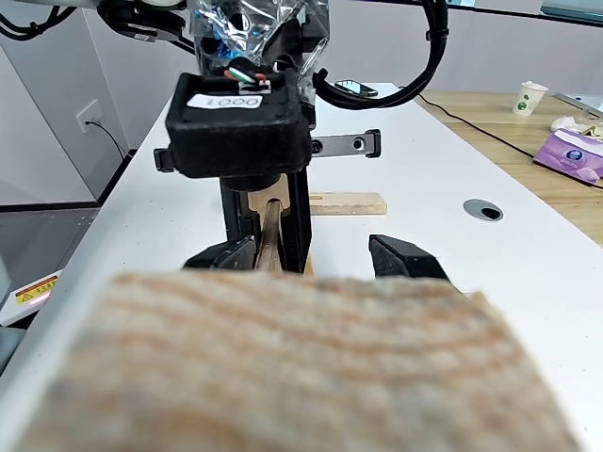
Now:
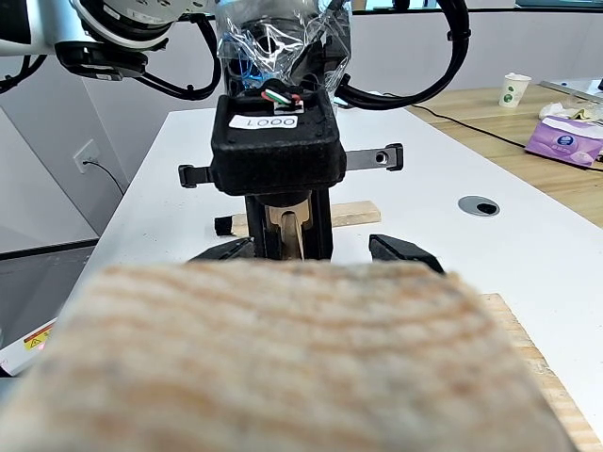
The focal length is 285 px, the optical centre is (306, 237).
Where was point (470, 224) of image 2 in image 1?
[472, 226]
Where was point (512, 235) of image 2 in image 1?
[511, 242]
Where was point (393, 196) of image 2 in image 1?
[400, 191]
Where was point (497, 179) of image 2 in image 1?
[503, 185]
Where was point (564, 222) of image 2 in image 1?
[563, 235]
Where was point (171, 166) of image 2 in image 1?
hidden
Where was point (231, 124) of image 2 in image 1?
moved
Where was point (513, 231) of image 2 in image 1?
[514, 237]
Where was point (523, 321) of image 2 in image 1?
[513, 324]
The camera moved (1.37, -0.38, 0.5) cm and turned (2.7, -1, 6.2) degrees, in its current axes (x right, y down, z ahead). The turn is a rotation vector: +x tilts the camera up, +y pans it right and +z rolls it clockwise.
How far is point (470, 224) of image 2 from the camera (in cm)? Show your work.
In image 1: (472, 226)
Lens distortion: small
With the camera's turn undone = (472, 226) rotated by (-2.7, 1, -6.2) degrees = (477, 221)
Disparity in x = 477 - 470 = 7 px, too small to triangulate
Estimated depth ~ 39.8 cm
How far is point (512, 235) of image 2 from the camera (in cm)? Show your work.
In image 1: (511, 242)
Lens distortion: small
With the camera's turn undone = (511, 242) rotated by (-2.7, 1, -6.2) degrees = (519, 233)
Disparity in x = 519 - 512 = 7 px, too small to triangulate
Estimated depth ~ 37.3 cm
